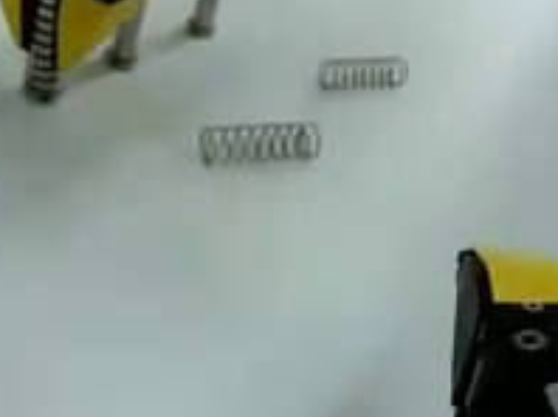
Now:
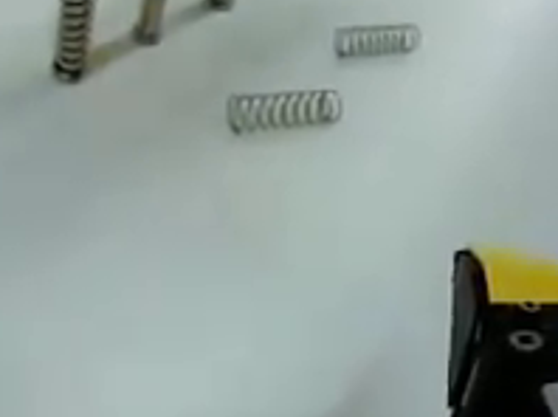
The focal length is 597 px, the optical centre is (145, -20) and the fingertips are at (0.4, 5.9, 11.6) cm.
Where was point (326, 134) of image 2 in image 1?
[306, 169]
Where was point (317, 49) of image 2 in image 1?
[299, 80]
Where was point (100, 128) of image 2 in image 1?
[77, 150]
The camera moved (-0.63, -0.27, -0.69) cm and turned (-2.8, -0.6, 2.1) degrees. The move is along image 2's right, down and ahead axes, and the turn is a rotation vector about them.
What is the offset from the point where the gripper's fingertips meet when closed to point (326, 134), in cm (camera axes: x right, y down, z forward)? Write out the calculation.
Same point in image 1: (306, 169)
Lens distortion: too large to triangulate
Depth ≈ 25.5 cm
Right of the camera ≈ 8.2 cm
Down from the camera ≈ 7.0 cm
From the fingertips = (right, down, depth) − fingertips = (8.2, 7.0, 25.5) − (0.4, 5.9, 11.6) = (7.8, 1.1, 13.9) cm
If I closed now, would that point be between the fingertips? no
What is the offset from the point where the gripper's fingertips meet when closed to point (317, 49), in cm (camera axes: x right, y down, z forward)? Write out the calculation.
Same point in image 1: (299, 80)
Lens distortion: small
With the camera's turn undone = (299, 80) rotated by (2.8, 0.6, -2.1) degrees = (308, 45)
Shift in x = 308 − 317 = -9 px, too small to triangulate
Depth ≈ 31.0 cm
Right of the camera ≈ 9.2 cm
Down from the camera ≈ 3.7 cm
From the fingertips = (right, down, depth) − fingertips = (9.2, 3.7, 31.0) − (0.4, 5.9, 11.6) = (8.8, -2.2, 19.4) cm
If I closed now, would that point be between the fingertips? no
